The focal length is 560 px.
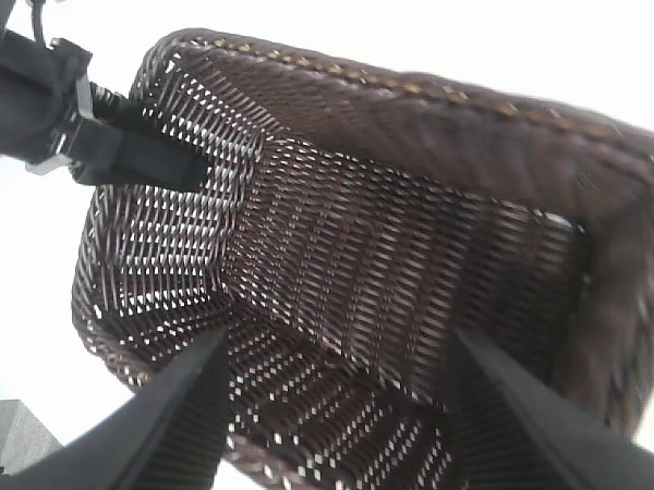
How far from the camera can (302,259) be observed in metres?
0.392

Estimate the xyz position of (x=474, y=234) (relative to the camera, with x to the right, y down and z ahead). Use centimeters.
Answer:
(8.8, -0.6, 33.4)

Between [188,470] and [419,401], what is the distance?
244mm

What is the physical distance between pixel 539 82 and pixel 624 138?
0.160 m

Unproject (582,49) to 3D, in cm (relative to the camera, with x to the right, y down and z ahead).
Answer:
(15.2, -11.7, 33.3)

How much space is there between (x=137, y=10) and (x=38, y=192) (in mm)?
215

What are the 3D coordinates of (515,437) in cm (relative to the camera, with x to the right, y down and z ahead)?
(2.7, 2.7, 8.1)

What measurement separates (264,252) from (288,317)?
0.054 meters

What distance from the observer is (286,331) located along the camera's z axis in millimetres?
377

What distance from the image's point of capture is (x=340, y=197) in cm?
38.8

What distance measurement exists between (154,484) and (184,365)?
0.026m

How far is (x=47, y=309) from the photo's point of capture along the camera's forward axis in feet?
1.752

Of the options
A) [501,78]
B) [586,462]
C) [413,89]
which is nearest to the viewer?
[586,462]

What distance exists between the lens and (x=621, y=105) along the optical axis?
31.4cm

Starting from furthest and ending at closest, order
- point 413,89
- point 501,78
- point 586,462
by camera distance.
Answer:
point 501,78 > point 413,89 > point 586,462

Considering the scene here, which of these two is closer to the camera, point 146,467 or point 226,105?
point 146,467

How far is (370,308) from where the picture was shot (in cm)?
35.8

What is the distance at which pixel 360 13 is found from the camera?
0.426 meters

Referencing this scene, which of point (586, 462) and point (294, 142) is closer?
point (586, 462)

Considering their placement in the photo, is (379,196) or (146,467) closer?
(146,467)

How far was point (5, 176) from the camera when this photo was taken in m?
0.626

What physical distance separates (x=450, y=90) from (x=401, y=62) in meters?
0.167

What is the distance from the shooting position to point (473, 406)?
0.102m
